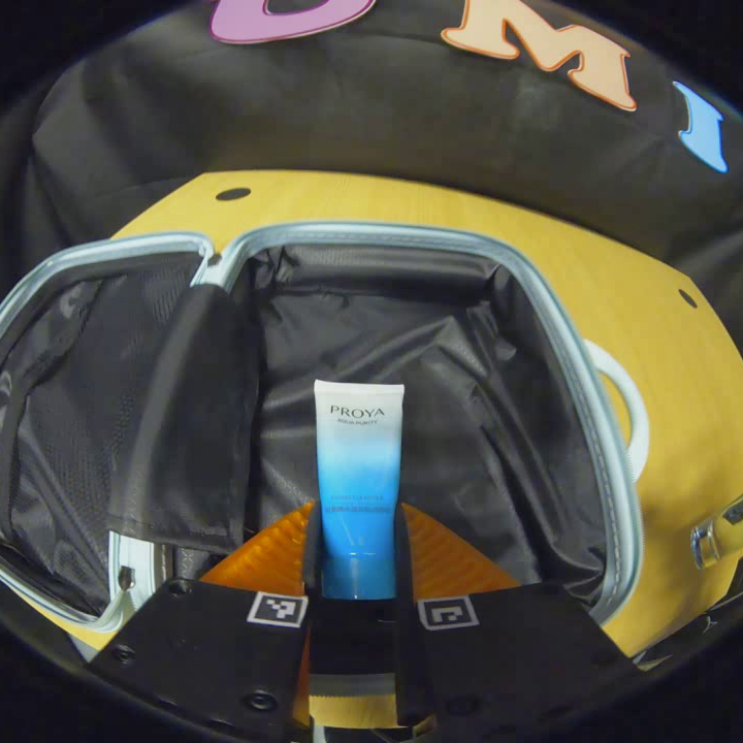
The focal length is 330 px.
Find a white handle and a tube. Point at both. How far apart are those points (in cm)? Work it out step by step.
White handle: at (640, 429), depth ≈ 19.9 cm
Tube: at (360, 409), depth ≈ 12.9 cm
Gap in the image plane ≈ 23.1 cm
Depth gap = 19.9 - 12.9 = 7.0 cm
Total distance = sqrt(gap in the image plane^2 + depth gap^2) = sqrt(23.1^2 + 7.0^2) = 24.1 cm
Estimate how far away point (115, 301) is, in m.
0.21
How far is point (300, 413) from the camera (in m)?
0.20
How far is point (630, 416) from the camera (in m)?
0.21
